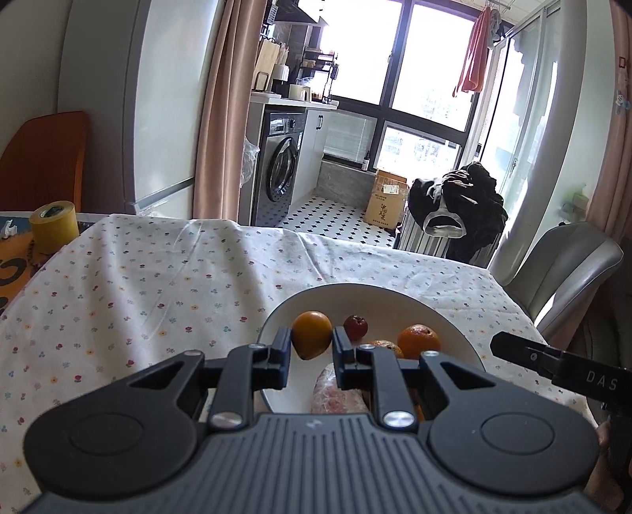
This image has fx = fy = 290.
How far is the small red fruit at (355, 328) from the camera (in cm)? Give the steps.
Actual size ≈ 2.4 cm
Edge pixels: (346, 319), (363, 336)
Apparent size = √((363 - 346)² + (336 - 319)²) = 24 px
Depth = focal length · actual size / apparent size = 290 · 2.4 / 24 = 29.0 cm
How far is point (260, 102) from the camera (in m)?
1.33
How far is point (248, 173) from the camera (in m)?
1.43
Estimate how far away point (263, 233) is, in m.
0.44
